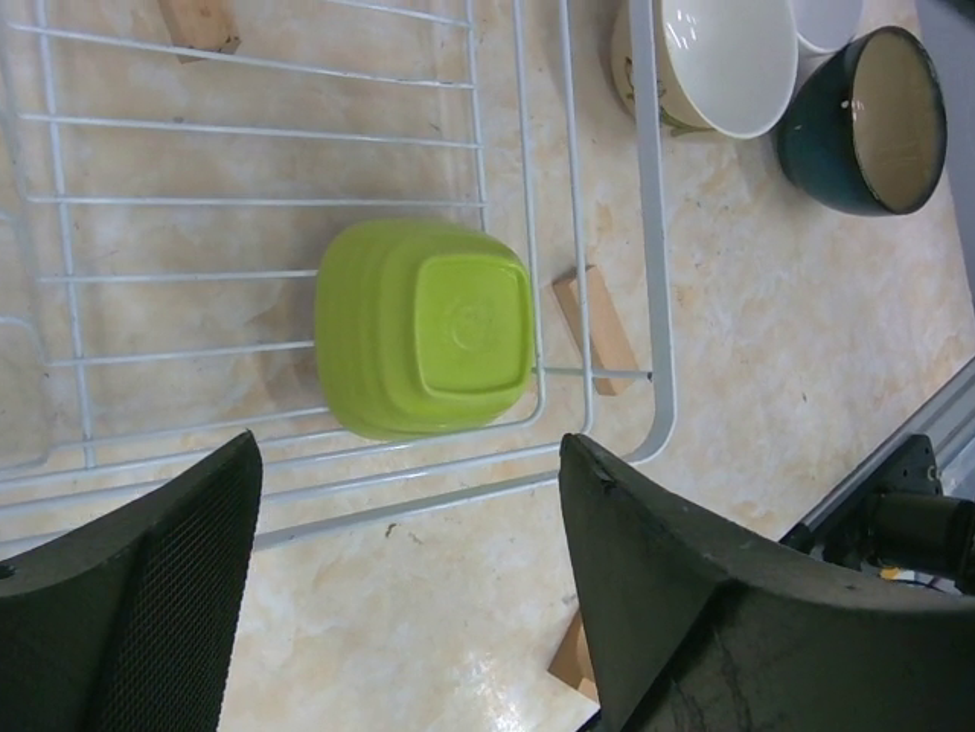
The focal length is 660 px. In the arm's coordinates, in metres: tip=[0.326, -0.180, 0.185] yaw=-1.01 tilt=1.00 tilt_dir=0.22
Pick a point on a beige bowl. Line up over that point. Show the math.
Beige bowl: pixel (707, 61)
Spot straight below the gripper: (239, 423)
Offset right in the image ≈ 0.289 m
Offset up in the image ≈ 0.227 m
Image right, in the arm's axes = (cos(yaw), sin(yaw)) = (cos(-1.01), sin(-1.01)) = (0.532, -0.847)
Image up, in the arm's axes = (-sin(yaw), cos(yaw)) = (0.847, 0.532)
Move = offset right × image right + offset up × image up = 0.289 × (0.532, -0.847) + 0.227 × (0.847, 0.532) = (0.346, -0.124) m
Target = tip + move = (0.326, -0.180) + (0.346, -0.124) = (0.672, -0.304) m
Distance to move = √(0.346² + (-0.124)²) = 0.368 m
Lined up already (within 0.02 m)? 0.368 ≥ 0.02, so no
